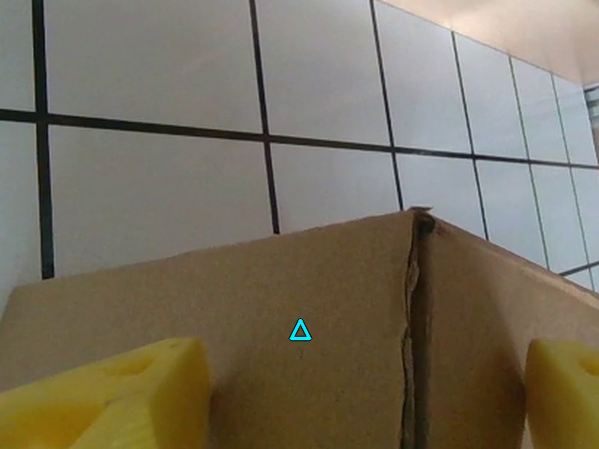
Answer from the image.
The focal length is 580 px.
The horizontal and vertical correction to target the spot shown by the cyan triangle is 1 cm to the left and 0 cm up.
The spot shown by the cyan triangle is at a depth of 10 cm.
